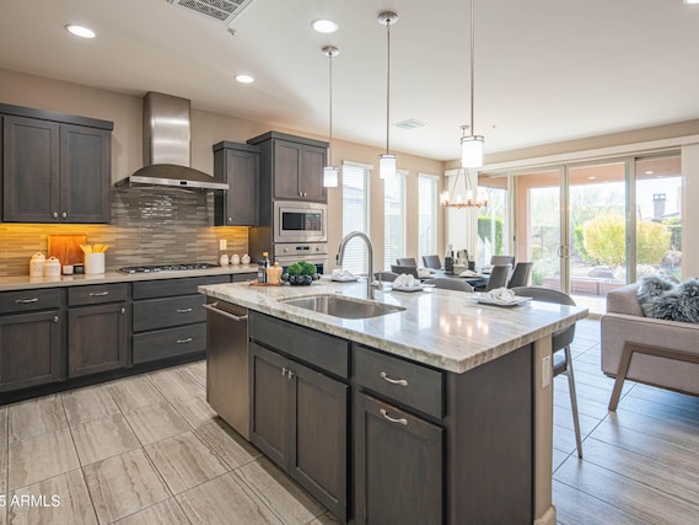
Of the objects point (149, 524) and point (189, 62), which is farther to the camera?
point (189, 62)

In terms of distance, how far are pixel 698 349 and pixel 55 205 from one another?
5077mm

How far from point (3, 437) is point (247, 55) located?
324 centimetres

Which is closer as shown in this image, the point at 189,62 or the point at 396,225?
the point at 189,62

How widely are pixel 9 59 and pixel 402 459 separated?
4.37 m

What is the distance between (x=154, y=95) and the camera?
4.11m

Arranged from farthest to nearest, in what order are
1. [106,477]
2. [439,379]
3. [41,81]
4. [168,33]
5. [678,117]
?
[678,117]
[41,81]
[168,33]
[106,477]
[439,379]

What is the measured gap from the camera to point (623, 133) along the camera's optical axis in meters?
5.59

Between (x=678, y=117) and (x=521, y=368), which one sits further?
(x=678, y=117)

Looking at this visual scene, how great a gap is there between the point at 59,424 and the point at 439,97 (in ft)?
14.5

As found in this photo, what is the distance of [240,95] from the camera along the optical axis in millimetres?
4233

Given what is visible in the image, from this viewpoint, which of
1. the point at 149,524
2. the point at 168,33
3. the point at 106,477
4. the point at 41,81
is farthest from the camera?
the point at 41,81

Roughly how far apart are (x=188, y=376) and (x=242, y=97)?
2.92m

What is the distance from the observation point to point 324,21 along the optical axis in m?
2.74

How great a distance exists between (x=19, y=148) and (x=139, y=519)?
3159mm

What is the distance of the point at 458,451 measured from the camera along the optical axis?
1.25 metres

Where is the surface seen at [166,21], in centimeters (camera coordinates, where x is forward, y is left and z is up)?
(277, 126, 166)

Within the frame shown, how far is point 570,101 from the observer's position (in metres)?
4.32

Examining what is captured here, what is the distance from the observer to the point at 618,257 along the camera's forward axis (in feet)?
19.1

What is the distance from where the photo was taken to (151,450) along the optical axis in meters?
2.44

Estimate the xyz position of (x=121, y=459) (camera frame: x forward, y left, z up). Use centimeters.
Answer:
(236, 133, -115)

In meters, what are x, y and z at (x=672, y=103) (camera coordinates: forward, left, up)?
(4.40, -3.73, 1.83)

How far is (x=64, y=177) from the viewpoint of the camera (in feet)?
11.8
